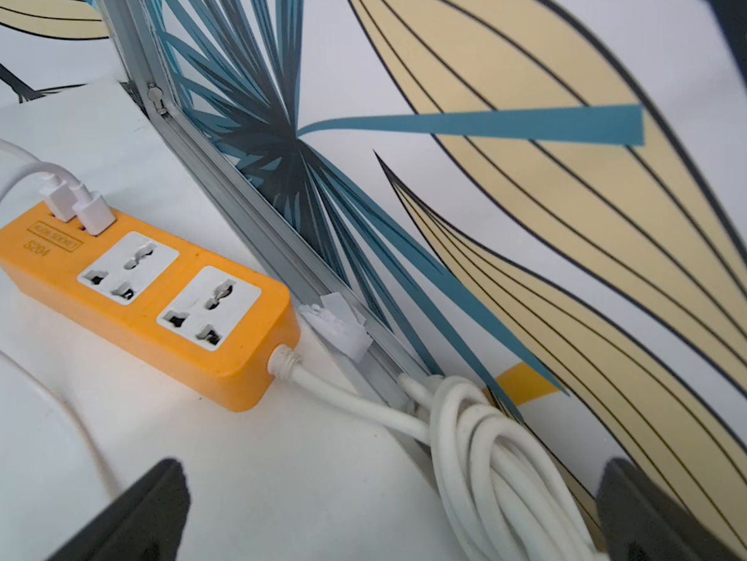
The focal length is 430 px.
Query: How far does the hand need to go straight ahead to be even with the orange power strip at column 142, row 291?
Result: 9.9 cm
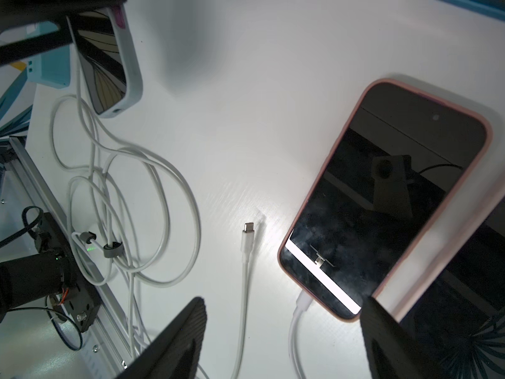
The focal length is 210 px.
Query: How far does the hand need to go straight ahead to be even with the pink-cased phone at column 387, row 196?
Result: 5.9 cm
